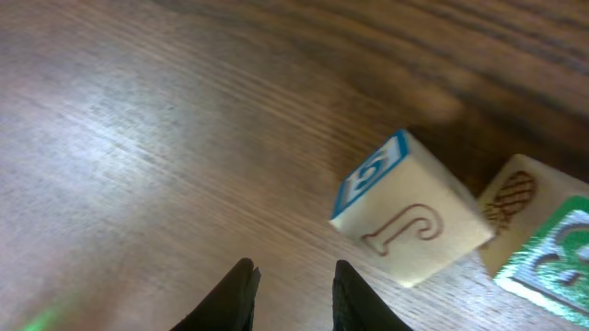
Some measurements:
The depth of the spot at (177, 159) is 12.7cm.
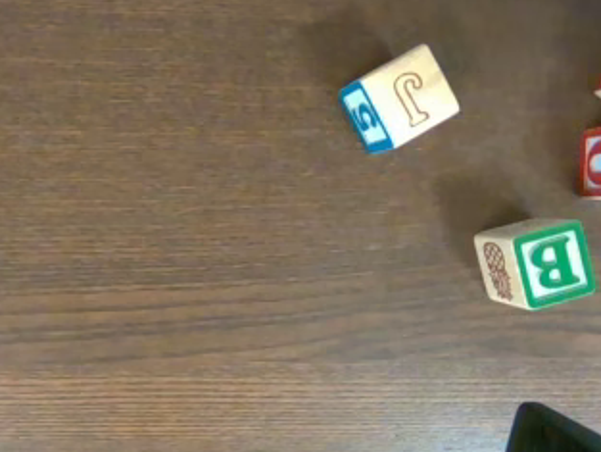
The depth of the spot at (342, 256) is 27.4cm.
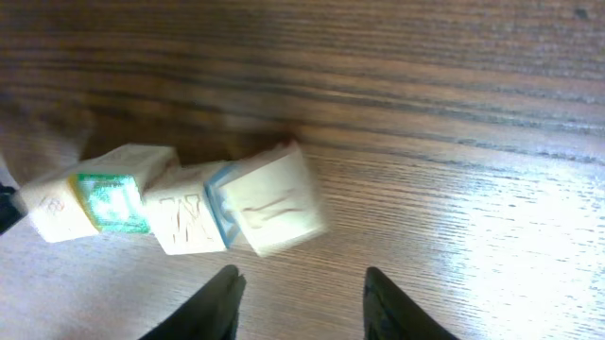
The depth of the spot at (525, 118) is 10.7cm.
